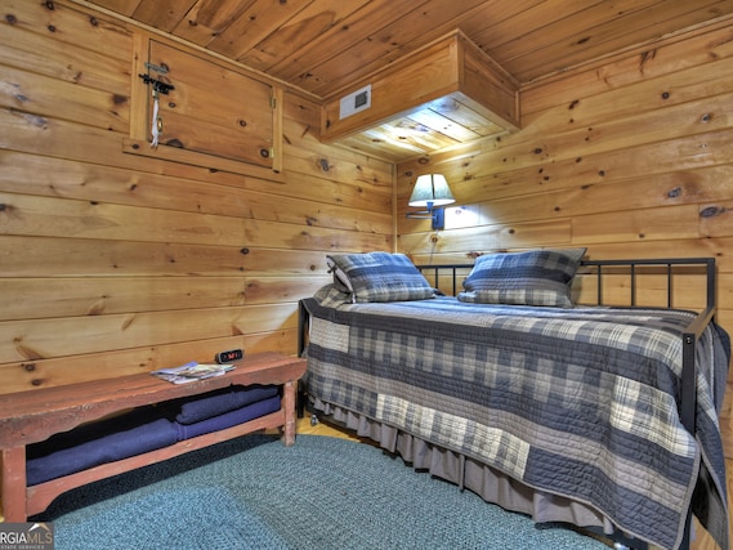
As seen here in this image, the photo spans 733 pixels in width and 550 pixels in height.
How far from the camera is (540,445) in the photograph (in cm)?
109

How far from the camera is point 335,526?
47.1 inches

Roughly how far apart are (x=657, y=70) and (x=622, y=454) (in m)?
1.79

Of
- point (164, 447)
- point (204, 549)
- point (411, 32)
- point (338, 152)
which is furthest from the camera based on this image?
point (338, 152)

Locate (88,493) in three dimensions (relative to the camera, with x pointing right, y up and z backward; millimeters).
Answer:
(-1008, -797, -1432)

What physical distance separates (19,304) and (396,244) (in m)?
2.10

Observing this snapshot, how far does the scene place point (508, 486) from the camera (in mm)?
1215

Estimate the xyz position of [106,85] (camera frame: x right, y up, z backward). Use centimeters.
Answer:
(-110, 81, -167)

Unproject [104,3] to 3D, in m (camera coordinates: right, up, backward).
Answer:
(-1.08, 1.13, -1.63)

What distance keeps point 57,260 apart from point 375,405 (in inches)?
55.1

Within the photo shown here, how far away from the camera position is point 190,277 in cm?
189

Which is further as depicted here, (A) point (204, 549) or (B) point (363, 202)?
(B) point (363, 202)

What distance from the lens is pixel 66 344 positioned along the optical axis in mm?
1572

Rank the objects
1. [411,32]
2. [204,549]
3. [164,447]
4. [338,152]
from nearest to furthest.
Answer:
[204,549]
[164,447]
[411,32]
[338,152]

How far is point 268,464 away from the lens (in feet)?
5.23

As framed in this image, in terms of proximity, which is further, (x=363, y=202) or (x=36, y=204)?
(x=363, y=202)

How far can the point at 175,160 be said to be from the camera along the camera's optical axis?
73.2 inches

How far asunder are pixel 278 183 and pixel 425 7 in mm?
1153

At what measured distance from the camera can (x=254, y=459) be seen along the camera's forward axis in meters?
1.65

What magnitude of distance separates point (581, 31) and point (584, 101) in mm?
360

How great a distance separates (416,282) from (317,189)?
86 cm

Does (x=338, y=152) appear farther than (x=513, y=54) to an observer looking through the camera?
Yes

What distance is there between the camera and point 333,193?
2488 mm
